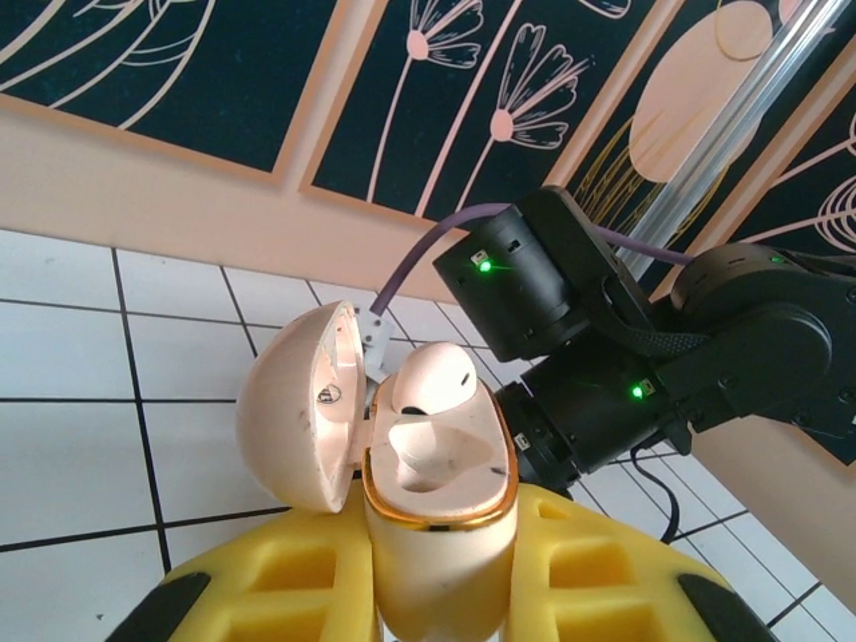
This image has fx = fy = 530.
If this photo were flipped top to bottom, would the seated earbud at (435,381) appear to the right or left of the lid at (301,401)? Right.
If you trim the photo inward from its right edge, which gets cut off first, the lid at (301,401) or the seated earbud at (435,381)? The seated earbud.
